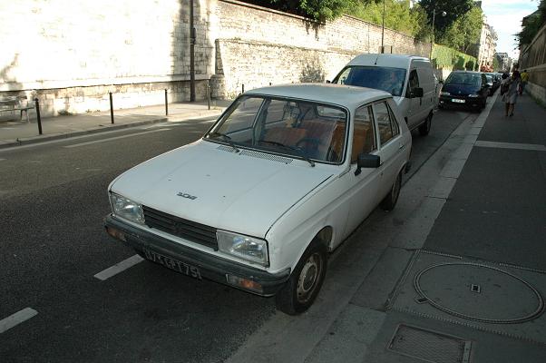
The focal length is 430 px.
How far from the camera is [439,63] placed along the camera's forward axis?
67500mm

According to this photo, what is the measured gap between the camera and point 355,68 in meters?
10.5

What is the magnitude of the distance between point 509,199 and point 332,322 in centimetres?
465

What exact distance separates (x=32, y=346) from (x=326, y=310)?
2184 mm

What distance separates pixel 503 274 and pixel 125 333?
3500 mm

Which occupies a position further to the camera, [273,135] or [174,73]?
[174,73]

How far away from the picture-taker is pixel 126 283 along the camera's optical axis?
3.83 meters

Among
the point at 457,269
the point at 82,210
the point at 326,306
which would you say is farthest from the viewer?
the point at 82,210

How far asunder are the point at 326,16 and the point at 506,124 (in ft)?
63.2

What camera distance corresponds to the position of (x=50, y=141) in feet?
36.2

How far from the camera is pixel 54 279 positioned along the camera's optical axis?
386 cm

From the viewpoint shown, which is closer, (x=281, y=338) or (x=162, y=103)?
(x=281, y=338)

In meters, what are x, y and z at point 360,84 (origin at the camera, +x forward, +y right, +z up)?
(10.00, 2.02, 2.23)

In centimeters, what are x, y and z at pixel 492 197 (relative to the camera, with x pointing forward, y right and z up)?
(677, 344, -25)

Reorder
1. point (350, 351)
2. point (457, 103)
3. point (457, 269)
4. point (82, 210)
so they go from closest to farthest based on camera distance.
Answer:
point (350, 351), point (457, 269), point (82, 210), point (457, 103)

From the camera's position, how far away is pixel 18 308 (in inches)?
134

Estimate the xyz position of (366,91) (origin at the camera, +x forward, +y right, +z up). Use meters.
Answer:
(5.02, 1.09, 1.05)

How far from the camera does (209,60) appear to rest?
21.9 metres

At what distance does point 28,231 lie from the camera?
489 centimetres

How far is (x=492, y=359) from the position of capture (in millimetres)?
2965

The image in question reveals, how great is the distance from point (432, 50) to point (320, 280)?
6579 centimetres

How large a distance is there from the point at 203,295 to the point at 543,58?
40530 mm

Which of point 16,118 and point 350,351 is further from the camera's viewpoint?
point 16,118
